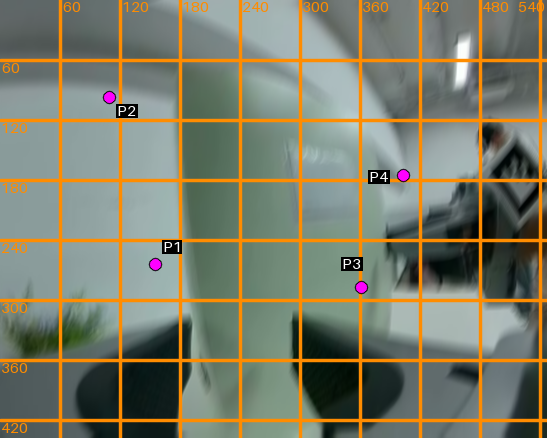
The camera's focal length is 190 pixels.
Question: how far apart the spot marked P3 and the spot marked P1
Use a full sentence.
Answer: The distance separating the spot marked P3 and the spot marked P1 is roughly 37.5 centimetres.

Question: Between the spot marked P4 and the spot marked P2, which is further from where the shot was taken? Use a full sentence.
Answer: Of the spot marked P2 and the spot marked P4, the more distant from the viewpoint is the spot marked P4.

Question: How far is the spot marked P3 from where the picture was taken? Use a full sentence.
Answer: Looking through the camera, the spot marked P3 is about 14.4 centimetres away.

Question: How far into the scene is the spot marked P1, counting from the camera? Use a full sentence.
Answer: The estimated depth of the spot marked P1 from the camera is 34.4 centimetres.

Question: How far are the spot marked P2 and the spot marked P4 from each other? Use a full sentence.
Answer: The estimated distance from the spot marked P4 to the spot marked P2 is 357.7 centimetres.

